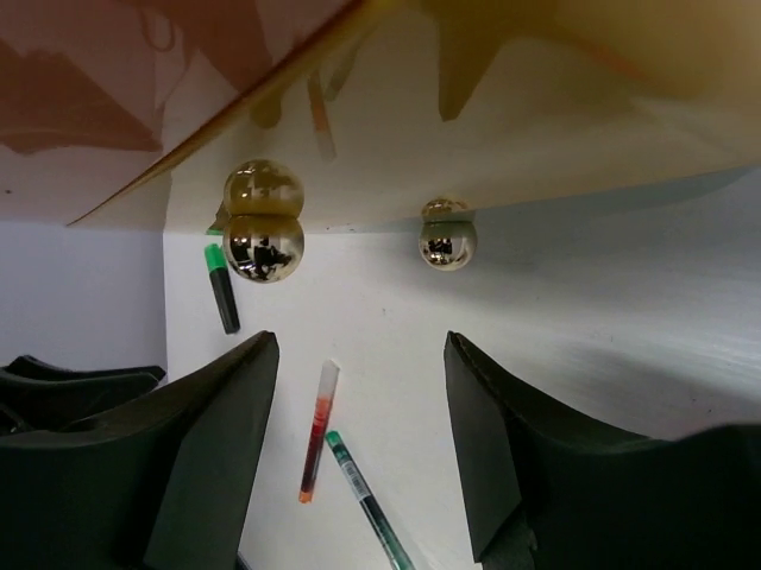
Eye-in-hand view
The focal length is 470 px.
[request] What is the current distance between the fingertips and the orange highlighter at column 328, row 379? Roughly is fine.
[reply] 23 cm
